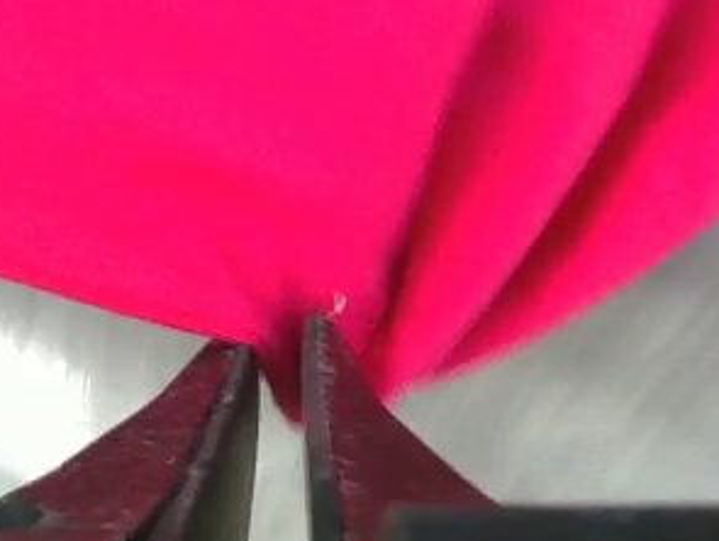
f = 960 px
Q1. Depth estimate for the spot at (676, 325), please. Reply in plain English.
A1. The estimated depth of the spot at (676, 325) from the camera is 38.1 cm.

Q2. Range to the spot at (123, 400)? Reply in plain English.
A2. The spot at (123, 400) sits 37.4 cm from the camera.

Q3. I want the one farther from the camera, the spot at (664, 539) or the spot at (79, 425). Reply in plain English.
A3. Looking at the spot at (664, 539) and the spot at (79, 425), the one further back is the spot at (79, 425).

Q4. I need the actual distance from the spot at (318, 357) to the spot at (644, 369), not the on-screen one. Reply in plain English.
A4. The spot at (644, 369) lies at a distance from the spot at (318, 357) of about 28.3 cm.

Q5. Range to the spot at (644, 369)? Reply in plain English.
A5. The estimated depth of the spot at (644, 369) from the camera is 38.1 cm.

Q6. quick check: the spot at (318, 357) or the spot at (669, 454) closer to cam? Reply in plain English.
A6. Between the spot at (669, 454) and the spot at (318, 357), the nearer to the camera turns out to be the spot at (318, 357).

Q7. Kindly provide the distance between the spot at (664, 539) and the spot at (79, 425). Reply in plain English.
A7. The straight-line distance between the spot at (664, 539) and the spot at (79, 425) is 36.4 cm.

